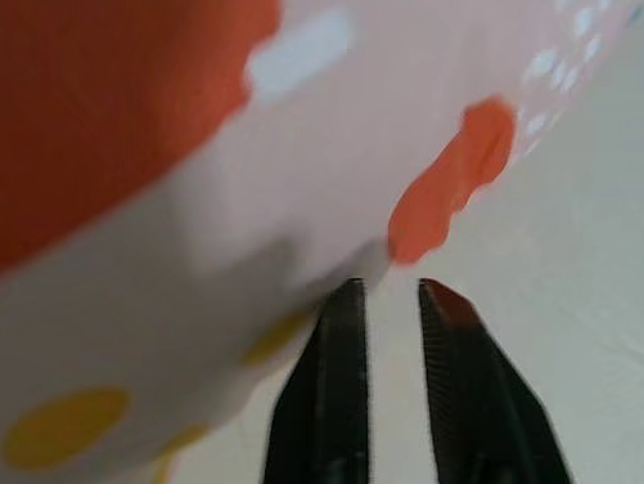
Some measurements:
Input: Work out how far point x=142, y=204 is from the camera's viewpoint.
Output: 67 mm
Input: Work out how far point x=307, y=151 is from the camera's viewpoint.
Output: 81 mm
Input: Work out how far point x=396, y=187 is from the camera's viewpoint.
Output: 106 mm
